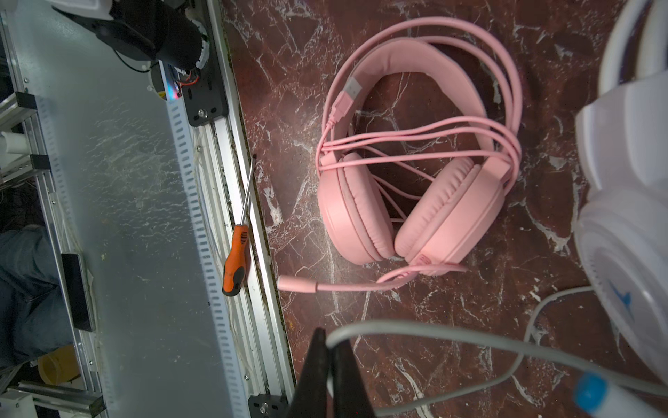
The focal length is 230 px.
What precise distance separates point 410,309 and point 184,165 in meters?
0.39

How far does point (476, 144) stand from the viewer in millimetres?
244

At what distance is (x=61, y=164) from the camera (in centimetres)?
50.3

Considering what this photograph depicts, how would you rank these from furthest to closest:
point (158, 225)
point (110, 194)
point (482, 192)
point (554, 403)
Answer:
point (110, 194)
point (158, 225)
point (554, 403)
point (482, 192)

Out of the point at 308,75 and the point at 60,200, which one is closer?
the point at 308,75

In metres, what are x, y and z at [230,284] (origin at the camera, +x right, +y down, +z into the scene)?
(-0.141, 0.109, 0.341)

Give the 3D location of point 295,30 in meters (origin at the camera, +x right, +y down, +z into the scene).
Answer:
(-0.041, -0.208, 0.301)

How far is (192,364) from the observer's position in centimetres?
42.4

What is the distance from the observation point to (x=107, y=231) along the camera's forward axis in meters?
0.47

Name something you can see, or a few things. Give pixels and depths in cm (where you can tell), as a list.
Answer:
- pink headset (416, 182): 26.8 cm
- white cable (434, 335)

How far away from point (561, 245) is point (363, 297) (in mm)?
211

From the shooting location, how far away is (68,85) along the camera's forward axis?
0.47m

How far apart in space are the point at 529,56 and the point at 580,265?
0.631 ft

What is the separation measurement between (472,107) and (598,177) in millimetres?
112

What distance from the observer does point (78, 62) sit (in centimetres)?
45.2

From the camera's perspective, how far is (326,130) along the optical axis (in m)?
0.23

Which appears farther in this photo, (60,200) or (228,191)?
(60,200)

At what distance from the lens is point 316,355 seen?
0.08 m
